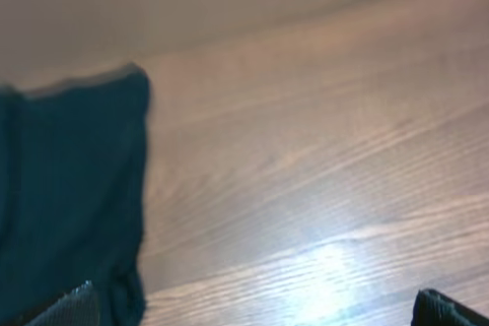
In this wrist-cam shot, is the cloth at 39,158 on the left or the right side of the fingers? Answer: Left
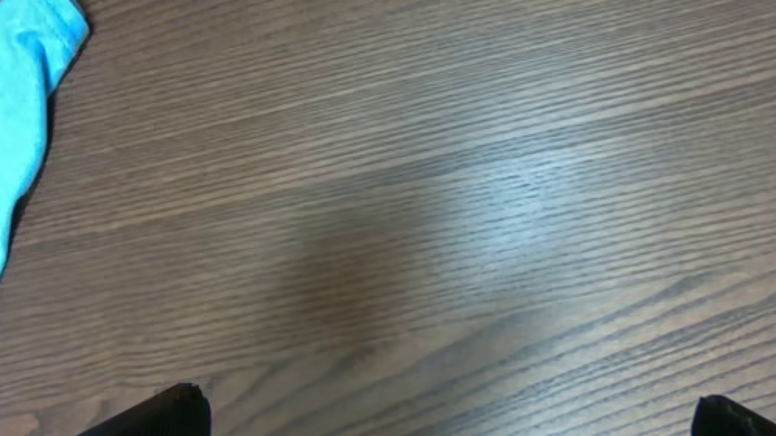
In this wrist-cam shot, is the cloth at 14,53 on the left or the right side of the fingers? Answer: Left
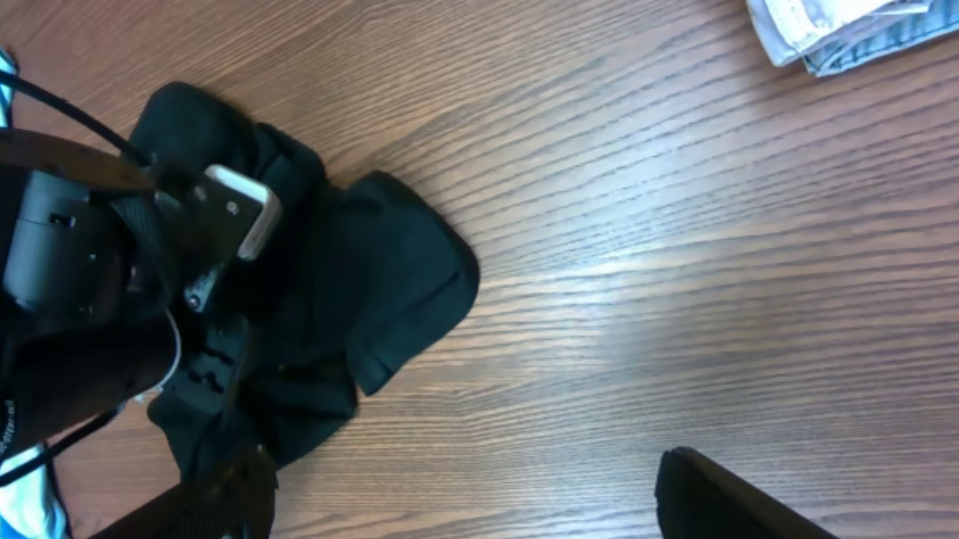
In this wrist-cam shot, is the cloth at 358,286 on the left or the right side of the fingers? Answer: Left
